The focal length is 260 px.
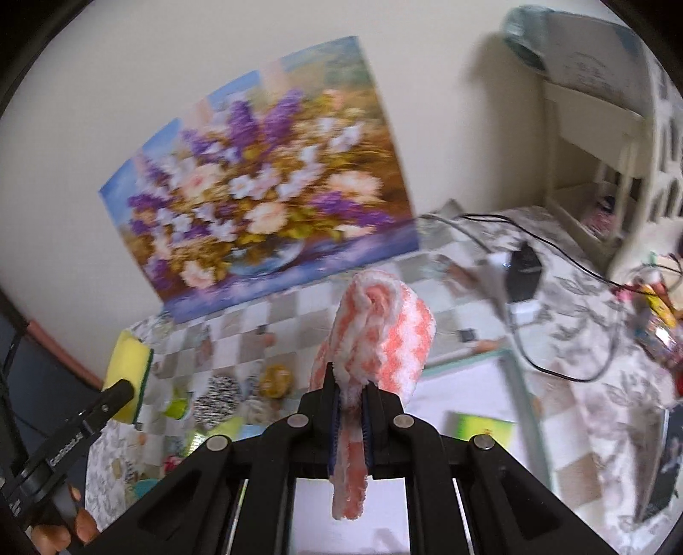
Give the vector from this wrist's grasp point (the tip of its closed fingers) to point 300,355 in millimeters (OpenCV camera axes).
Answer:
(-73, 50, 271)

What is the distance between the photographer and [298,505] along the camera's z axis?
25.3 centimetres

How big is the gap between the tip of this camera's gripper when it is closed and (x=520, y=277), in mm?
254

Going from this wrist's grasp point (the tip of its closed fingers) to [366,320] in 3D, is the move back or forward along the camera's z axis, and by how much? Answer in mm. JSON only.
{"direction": "back", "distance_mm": 20}

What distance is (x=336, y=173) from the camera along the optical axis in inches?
15.11

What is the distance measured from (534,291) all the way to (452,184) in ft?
0.969

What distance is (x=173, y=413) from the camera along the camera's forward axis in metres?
0.357

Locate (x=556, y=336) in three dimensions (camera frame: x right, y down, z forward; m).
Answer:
(0.297, 0.050, 0.280)

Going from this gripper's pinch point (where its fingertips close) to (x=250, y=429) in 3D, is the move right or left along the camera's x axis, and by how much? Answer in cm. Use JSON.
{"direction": "left", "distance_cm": 13.3}

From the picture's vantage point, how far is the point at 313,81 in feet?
0.955

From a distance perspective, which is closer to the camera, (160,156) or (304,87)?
(304,87)

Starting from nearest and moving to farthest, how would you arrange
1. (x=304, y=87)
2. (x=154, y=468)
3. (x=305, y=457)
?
(x=305, y=457) → (x=304, y=87) → (x=154, y=468)

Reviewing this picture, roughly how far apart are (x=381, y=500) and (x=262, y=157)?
20.00 inches

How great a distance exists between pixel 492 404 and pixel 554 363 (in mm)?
109

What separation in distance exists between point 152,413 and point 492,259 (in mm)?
721

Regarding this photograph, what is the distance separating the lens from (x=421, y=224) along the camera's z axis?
20.04 inches

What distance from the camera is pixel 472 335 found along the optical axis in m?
0.331

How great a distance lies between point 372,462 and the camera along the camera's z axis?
0.064m

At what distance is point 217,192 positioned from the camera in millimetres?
392

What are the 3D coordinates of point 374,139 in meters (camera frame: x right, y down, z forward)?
(0.043, -0.250, 0.350)

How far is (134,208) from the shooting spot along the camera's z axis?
0.388m

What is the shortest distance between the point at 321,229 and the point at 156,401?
509 mm

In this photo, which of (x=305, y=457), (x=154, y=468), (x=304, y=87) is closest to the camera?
(x=305, y=457)

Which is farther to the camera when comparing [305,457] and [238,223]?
[238,223]

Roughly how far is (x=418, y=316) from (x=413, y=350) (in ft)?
0.060

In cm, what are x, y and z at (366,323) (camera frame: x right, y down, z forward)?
(0.8, 0.9, 10.9)

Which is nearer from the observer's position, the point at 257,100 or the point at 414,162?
the point at 257,100
